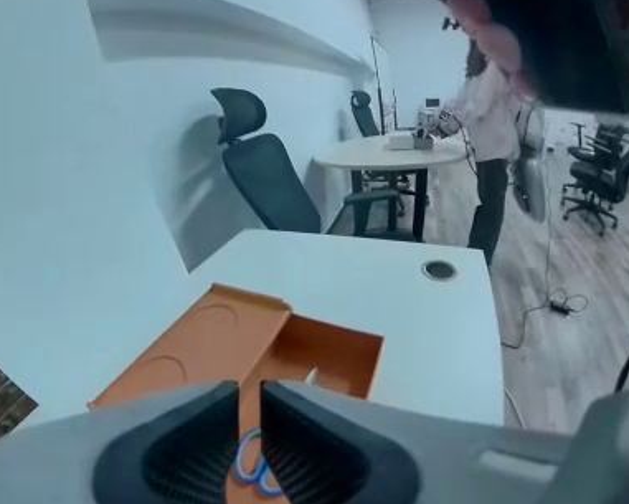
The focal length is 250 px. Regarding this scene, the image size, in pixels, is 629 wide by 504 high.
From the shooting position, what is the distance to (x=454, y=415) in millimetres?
240

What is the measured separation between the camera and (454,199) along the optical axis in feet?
8.667

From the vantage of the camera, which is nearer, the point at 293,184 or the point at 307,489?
the point at 307,489

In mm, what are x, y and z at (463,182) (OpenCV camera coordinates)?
(1885, -863, 3019)

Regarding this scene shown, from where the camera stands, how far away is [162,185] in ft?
2.118

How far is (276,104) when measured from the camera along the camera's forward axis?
1.206 metres

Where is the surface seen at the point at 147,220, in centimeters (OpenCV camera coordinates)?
(-33.1, -6.8, 42.7)

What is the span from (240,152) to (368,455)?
817 mm

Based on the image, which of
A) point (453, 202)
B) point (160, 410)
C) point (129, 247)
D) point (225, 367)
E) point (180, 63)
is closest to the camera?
point (160, 410)

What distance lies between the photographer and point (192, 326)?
29.6 cm

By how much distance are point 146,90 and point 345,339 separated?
0.801 m

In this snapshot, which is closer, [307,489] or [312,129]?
[307,489]

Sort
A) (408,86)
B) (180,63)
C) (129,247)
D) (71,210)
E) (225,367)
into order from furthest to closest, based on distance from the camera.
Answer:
(408,86), (180,63), (129,247), (71,210), (225,367)

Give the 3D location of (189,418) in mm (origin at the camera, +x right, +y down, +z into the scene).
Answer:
(-37, 52, 61)

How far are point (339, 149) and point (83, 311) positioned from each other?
5.596 feet

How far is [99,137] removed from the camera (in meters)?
0.313

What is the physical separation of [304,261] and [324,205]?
1.547 meters

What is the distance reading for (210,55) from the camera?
2.435 feet

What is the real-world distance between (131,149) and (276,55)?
118.4 centimetres

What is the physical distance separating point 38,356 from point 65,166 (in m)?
0.325

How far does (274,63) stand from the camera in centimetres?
115.6

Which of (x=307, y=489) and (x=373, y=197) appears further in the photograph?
(x=373, y=197)

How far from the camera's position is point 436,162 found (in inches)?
46.26
